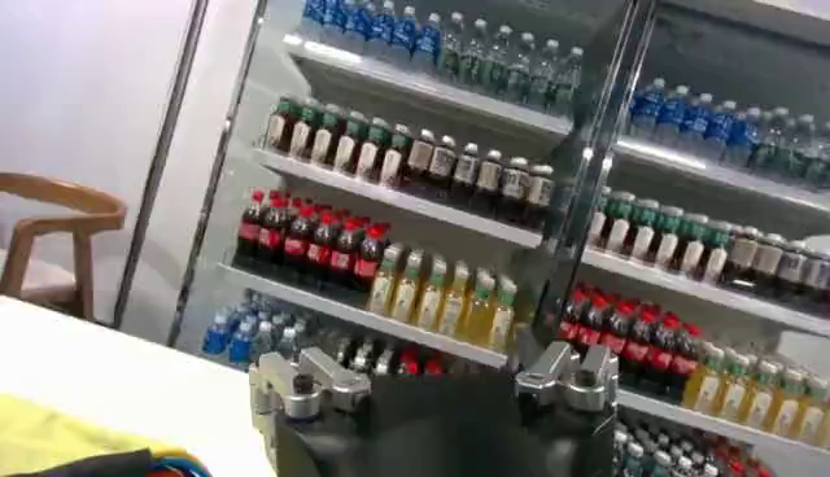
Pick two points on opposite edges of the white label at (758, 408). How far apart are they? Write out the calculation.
Actual size ~ 11.0 cm
Edges: (753, 427), (764, 391)
Size in the image = sqrt((764 - 753)**2 + (427 - 391)**2) = 38 px
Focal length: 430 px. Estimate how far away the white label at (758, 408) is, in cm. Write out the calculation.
Depth = focal length * actual size / size in the image = 430 * 11.0 / 38 = 124.5 cm
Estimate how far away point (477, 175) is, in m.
1.259
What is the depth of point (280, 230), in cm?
128.1
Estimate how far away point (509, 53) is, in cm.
125.4
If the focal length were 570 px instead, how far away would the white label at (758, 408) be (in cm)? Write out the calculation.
Depth = focal length * actual size / size in the image = 570 * 11.0 / 38 = 165.0 cm
